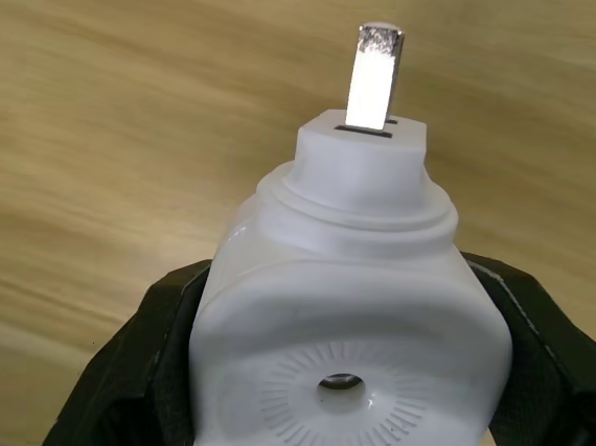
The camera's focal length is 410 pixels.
The distance from the camera to the white mosquito repellent heater at (347, 332) is 65 mm.
The distance from the camera to the spot at (201, 343) is 65 mm.
The distance from the camera to the spot at (223, 256) is 76 mm.
The distance from the camera to the spot at (464, 277) is 67 mm.
The distance from the camera to the spot at (214, 361) is 66 mm.
The distance from the camera to the spot at (375, 217) is 64 mm.
The direct distance between the spot at (375, 217) and the white mosquito repellent heater at (347, 332) works out to 19 mm.
